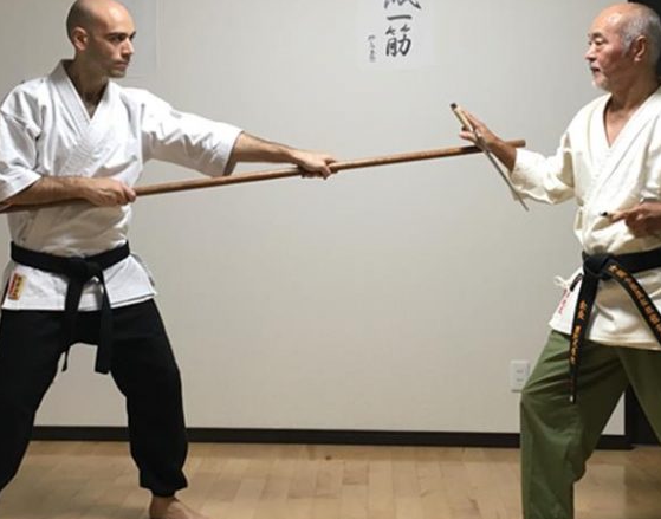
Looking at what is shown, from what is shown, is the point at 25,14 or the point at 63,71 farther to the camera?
the point at 25,14

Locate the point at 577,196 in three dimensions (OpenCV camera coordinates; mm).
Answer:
(677, -172, 3206)

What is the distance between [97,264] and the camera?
129 inches

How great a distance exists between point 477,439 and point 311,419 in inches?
24.8

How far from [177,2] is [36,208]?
4.88 feet

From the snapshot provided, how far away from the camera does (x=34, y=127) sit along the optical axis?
125 inches

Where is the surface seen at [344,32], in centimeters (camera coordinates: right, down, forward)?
(5, -85, 439)

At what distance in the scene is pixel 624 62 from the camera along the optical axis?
10.0 feet

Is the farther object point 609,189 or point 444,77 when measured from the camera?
point 444,77

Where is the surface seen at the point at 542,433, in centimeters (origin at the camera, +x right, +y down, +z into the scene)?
(57, 47, 319)

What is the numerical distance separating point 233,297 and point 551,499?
1700 millimetres

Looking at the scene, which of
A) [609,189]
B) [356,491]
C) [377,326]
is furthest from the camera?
[377,326]

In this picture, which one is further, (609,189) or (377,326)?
(377,326)

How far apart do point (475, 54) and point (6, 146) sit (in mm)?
1906

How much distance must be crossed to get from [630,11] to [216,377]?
220 centimetres

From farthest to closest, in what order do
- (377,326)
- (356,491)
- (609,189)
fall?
(377,326) > (356,491) > (609,189)

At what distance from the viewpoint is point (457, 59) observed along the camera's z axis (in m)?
4.36

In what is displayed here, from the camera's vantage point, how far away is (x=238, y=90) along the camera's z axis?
14.5 ft

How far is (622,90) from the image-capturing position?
3.11 meters

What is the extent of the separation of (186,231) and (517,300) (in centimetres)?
128

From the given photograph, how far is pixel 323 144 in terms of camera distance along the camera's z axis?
4404 millimetres

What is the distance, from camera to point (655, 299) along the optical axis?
3000mm

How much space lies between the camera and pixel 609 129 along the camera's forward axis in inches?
123
